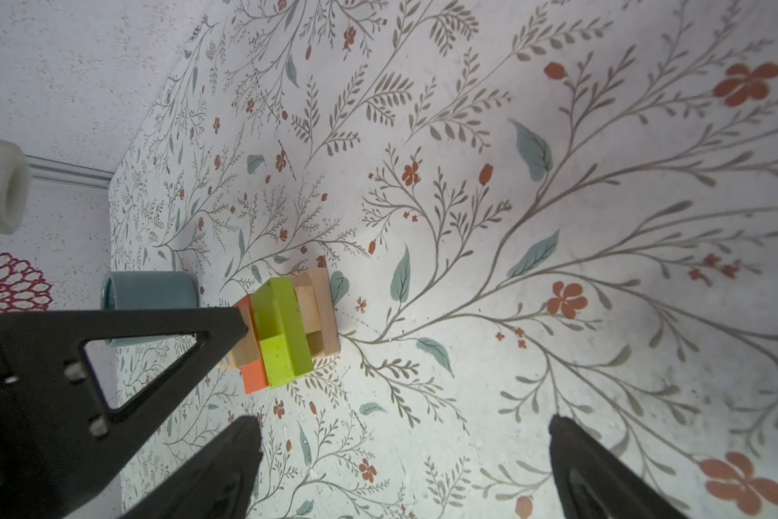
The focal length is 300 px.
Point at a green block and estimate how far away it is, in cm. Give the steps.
Pixel: (287, 358)
Edges: (267, 281), (292, 380)
Size in pixels = sqrt((292 - 267)^2 + (380 - 281)^2) = 102 px
Physical size ≈ 6.0 cm
Distance = focal length * physical size / size in pixels = 300 * 6.0 / 102 = 17.6 cm
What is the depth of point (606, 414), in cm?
12.4
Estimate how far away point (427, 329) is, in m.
0.17
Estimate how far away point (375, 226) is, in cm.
19.9
